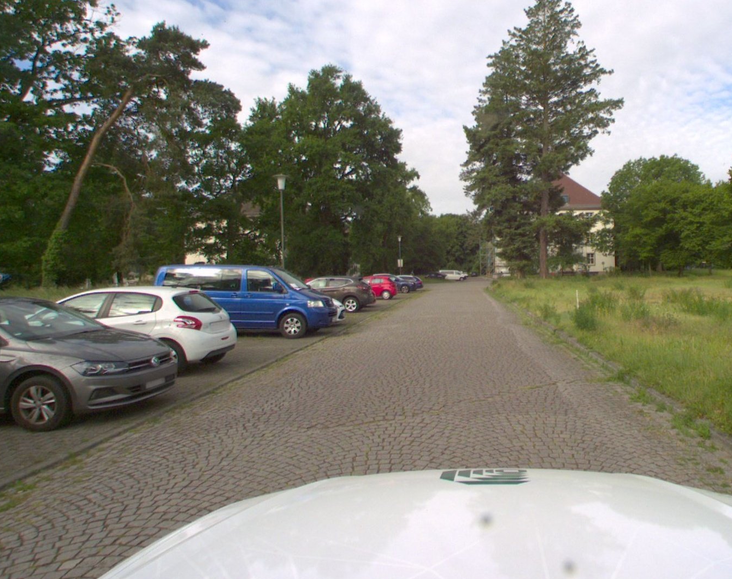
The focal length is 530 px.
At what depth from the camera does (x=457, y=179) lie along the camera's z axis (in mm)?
57864

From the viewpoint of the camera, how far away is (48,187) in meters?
40.0

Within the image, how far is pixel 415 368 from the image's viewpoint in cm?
871

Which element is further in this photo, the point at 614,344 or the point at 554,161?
the point at 554,161

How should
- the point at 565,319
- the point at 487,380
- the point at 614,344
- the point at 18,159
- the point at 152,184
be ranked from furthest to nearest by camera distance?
the point at 18,159 → the point at 152,184 → the point at 565,319 → the point at 614,344 → the point at 487,380

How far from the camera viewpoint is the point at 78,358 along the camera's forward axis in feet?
22.0

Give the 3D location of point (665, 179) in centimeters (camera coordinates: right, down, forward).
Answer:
(4086, -1474, 6494)

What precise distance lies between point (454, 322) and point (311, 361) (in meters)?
7.16

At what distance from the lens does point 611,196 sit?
72773 millimetres

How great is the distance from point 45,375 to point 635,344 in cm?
820

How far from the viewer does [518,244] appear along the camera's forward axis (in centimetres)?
5140

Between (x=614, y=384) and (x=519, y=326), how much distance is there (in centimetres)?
807

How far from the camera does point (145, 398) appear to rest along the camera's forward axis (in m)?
7.11

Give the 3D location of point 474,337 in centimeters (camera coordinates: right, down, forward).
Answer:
(267, 112, 1241)

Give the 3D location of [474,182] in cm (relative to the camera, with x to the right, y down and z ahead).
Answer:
(1145, -1080, 5288)

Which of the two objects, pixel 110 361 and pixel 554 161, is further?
pixel 554 161

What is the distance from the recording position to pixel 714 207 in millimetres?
43542

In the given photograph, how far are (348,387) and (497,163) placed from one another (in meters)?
50.3

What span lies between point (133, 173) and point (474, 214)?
32.7 meters

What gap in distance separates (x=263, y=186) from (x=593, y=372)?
50.1 m

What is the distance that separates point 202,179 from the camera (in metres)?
55.3

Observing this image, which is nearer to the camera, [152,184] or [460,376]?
[460,376]

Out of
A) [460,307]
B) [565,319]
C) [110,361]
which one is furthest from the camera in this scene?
[460,307]
